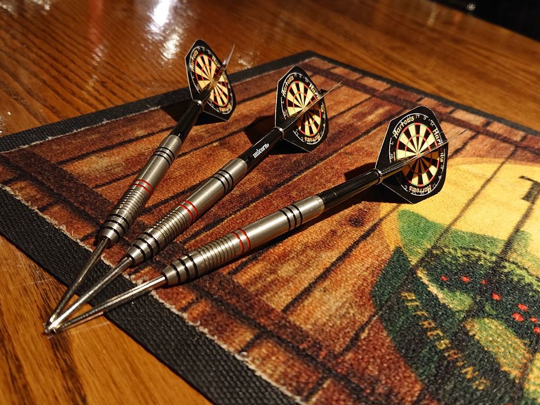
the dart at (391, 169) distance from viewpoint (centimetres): 22.6
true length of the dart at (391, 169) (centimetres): 14.0
